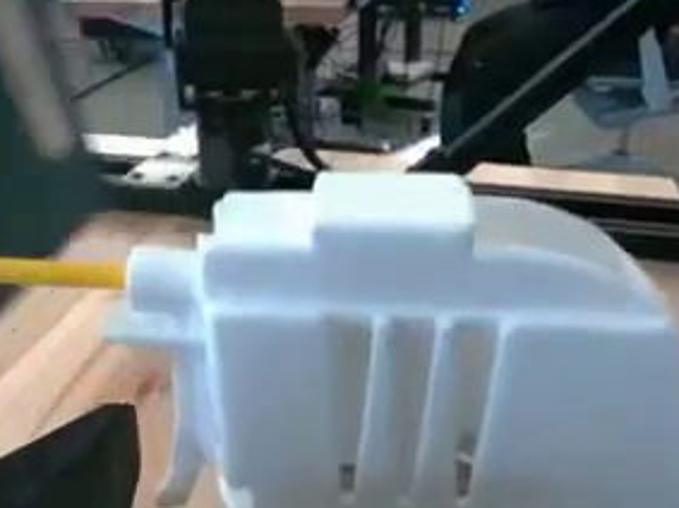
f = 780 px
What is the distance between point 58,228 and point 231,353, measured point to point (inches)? 8.3 in
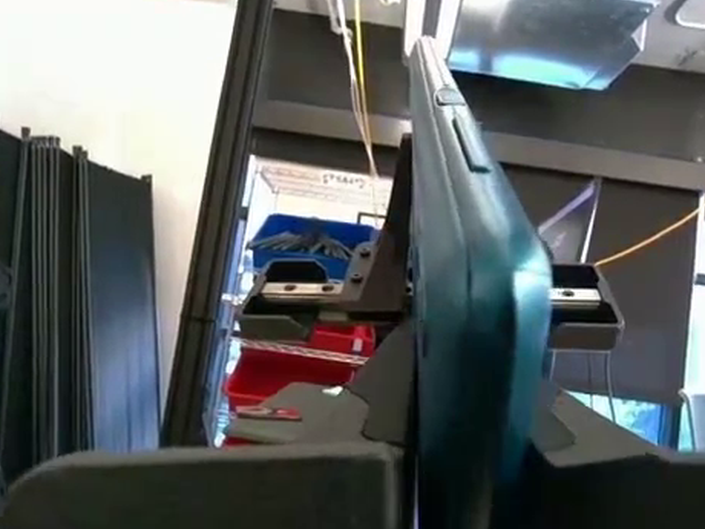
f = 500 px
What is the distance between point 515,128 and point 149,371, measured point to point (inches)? 111.4 in
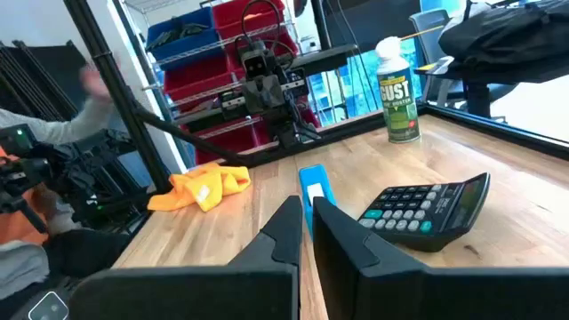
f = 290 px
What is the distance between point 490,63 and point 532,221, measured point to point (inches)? 38.0 in
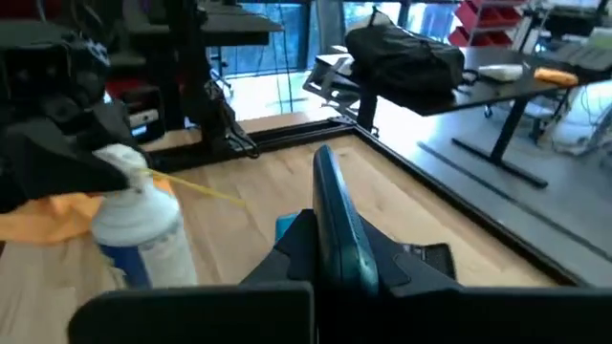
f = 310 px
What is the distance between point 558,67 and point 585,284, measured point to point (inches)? 66.7 in
